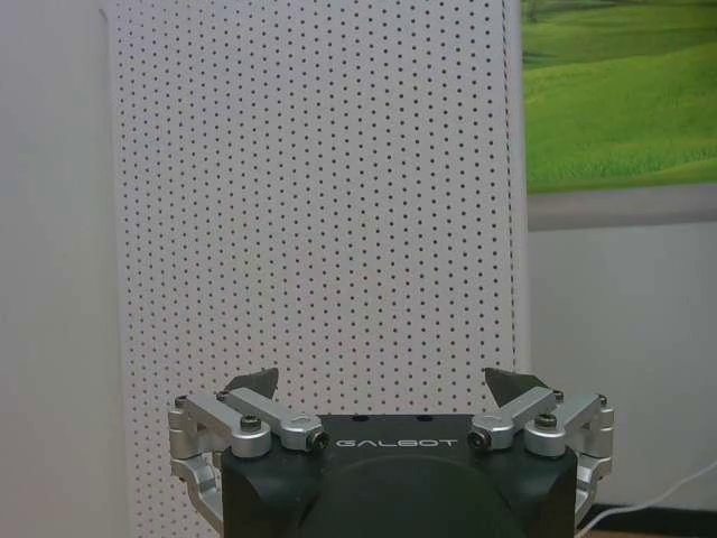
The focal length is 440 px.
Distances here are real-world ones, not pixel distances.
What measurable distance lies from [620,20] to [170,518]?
1.272m

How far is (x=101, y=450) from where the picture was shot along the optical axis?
645 millimetres

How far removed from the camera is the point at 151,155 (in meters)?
0.575

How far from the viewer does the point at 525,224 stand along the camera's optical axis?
0.521m

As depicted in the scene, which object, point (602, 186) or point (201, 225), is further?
point (602, 186)

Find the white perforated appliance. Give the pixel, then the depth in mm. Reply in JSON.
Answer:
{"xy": [315, 224], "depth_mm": 542}

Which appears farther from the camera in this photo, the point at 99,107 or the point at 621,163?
the point at 621,163

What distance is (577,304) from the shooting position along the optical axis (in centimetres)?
99.8

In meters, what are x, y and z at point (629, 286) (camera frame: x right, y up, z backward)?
(0.601, -0.023, -0.976)

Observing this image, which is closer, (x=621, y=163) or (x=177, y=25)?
(x=177, y=25)

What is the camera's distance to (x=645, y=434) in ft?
3.216

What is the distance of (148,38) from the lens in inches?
22.59

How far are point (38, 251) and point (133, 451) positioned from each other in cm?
33.7

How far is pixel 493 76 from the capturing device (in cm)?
50.6

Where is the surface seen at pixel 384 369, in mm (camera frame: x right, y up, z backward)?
(30, -113, -533)

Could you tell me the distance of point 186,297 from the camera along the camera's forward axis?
1.876 ft

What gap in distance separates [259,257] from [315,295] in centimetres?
8.7

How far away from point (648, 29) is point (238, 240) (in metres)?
1.007
